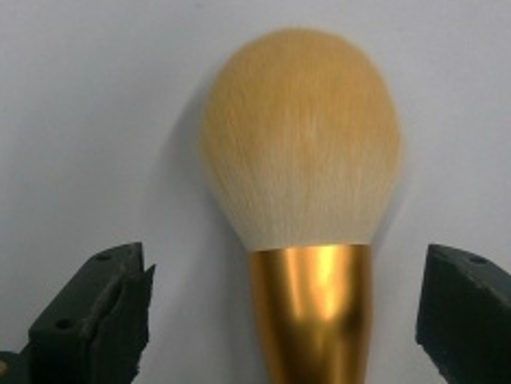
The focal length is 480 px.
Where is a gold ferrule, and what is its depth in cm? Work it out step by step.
Location: (311, 280)
Edge pixels: (264, 351), (367, 347)
Span in pixels = sqrt((367 - 264)^2 + (351 - 347)^2) = 103 px
Real span: about 2.4 cm
Depth = focal length * real span / span in pixels = 480 * 2.4 / 103 = 11.2 cm
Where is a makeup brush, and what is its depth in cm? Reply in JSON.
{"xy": [298, 129], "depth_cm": 9.8}
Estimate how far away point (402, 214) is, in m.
0.13
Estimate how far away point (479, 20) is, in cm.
13.5
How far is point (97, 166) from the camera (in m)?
0.13
